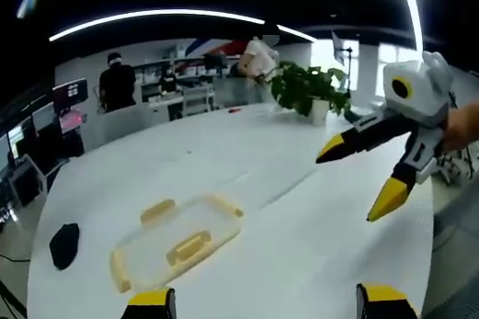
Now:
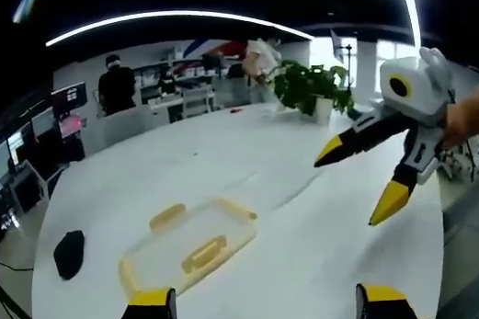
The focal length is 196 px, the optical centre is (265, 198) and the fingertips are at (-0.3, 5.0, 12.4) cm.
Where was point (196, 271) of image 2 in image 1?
[180, 263]
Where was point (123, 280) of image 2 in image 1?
[114, 271]
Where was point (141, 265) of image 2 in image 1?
[131, 257]
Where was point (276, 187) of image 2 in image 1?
[266, 186]
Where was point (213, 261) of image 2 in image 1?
[197, 254]
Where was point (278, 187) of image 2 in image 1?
[267, 186]
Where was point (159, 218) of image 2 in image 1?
[150, 212]
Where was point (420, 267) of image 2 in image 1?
[414, 270]
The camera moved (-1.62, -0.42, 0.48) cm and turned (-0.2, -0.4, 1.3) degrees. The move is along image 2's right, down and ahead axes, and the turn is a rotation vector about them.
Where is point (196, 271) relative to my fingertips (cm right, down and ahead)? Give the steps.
Match in image 1: (180, 263)
Lens distortion: too large to triangulate
Estimated depth ≈ 18.8 cm
Right of the camera ≈ -7.4 cm
Down from the camera ≈ 7.8 cm
Offset = (right, down, depth) − fingertips = (-7.4, 7.8, 18.8) − (-0.3, 5.0, 12.4) = (-7.1, 2.8, 6.4) cm
Would the fingertips close on that exact spot? no
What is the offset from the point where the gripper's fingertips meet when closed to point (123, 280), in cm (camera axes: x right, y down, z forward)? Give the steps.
Match in image 1: (114, 271)
Lens distortion: too large to triangulate
Estimated depth ≈ 17.9 cm
Right of the camera ≈ -17.7 cm
Down from the camera ≈ 10.3 cm
Offset = (right, down, depth) − fingertips = (-17.7, 10.3, 17.9) − (-0.3, 5.0, 12.4) = (-17.4, 5.3, 5.5) cm
Would the fingertips close on that exact spot? no
